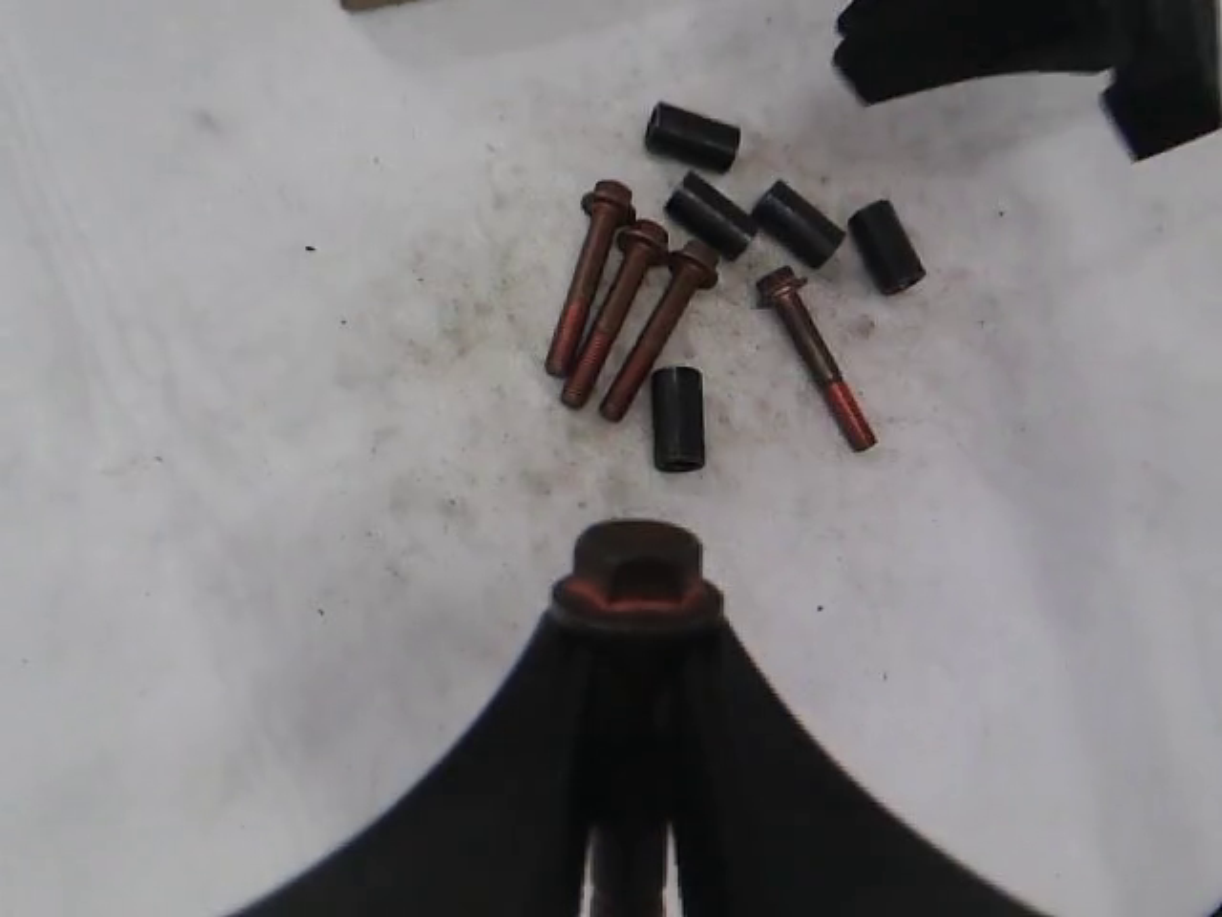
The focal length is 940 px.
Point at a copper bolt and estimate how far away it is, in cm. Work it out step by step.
Position in the image: (608, 205)
Endpoints: (550, 345), (619, 183)
Size in the image = √((619 - 550)² + (345 - 183)²) = 176 px
Physical size ≈ 6.5 cm
Distance from the camera = focal length × physical size / size in the image = 940 × 6.5 / 176 = 34.7 cm
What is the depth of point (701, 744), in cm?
8.8
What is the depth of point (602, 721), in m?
0.104
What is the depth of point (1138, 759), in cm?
34.5
